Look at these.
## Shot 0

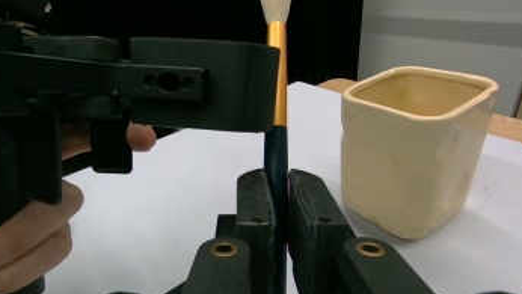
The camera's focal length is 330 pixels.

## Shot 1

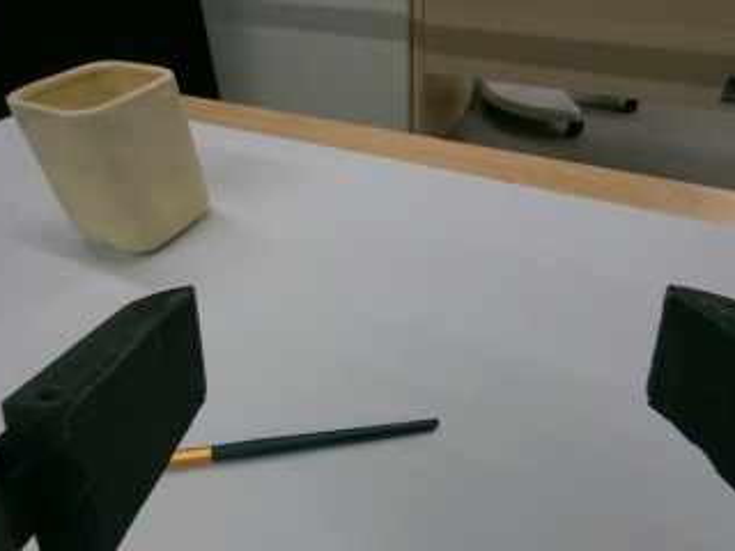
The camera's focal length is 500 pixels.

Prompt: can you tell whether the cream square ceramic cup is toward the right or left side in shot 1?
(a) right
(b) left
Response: (b)

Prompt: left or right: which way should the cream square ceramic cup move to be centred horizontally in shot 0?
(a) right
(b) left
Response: (b)

